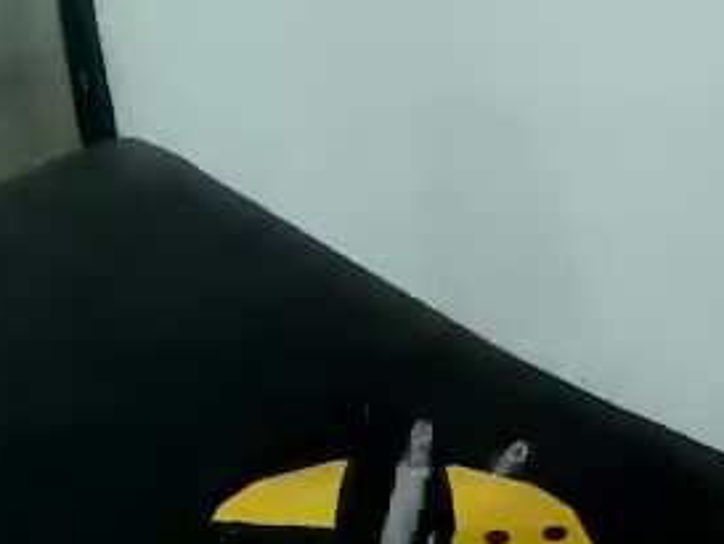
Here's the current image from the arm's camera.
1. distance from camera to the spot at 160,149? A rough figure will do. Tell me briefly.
Estimated at 0.65 m.
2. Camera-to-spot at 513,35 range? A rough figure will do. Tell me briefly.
It's 0.27 m away.
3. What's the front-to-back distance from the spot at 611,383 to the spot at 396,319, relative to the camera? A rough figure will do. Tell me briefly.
Looks like 0.08 m.
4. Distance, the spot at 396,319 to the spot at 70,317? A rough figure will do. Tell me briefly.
It's about 0.26 m.
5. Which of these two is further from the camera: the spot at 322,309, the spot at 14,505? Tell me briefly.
I think the spot at 322,309.
